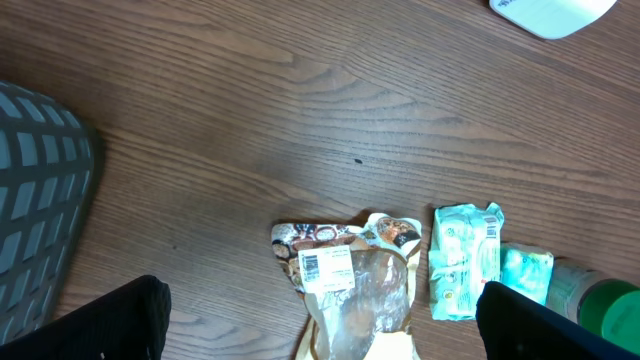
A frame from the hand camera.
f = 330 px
Q1. You're trying to reach the green-lidded jar at (594,299). Move left or right?
A1. right

Q2. In the eye-in-hand camera, how far vertically is the green-lidded jar at (594,299) from the gripper's approach line in inches?
A2. 6.3in down

Q3. Is the green-lidded jar at (594,299) beyond where the jaws end up after a 2in advance along their pointing direction?
A3. yes

